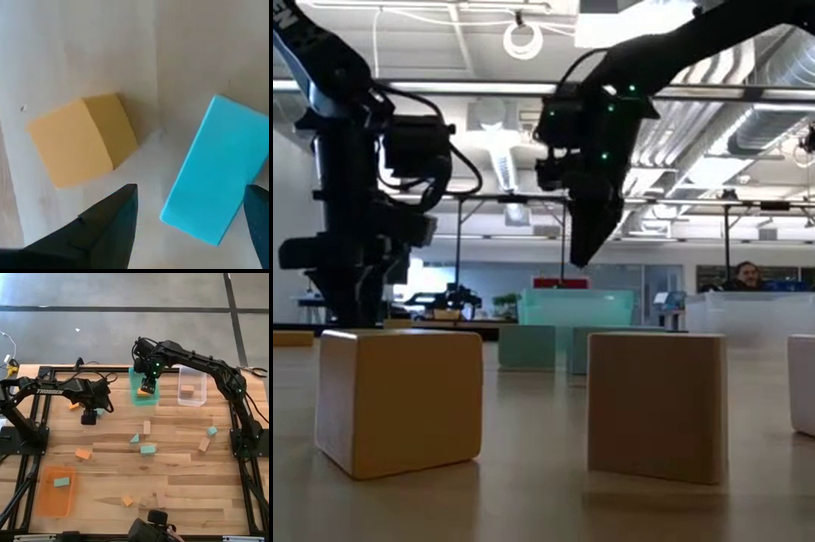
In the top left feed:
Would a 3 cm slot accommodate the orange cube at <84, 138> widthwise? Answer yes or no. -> No.
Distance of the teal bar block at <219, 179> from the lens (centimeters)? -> Around 10.6 cm.
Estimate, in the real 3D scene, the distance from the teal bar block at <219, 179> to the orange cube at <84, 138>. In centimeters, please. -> Around 5.5 cm.
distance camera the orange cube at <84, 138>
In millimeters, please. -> Around 101 mm.
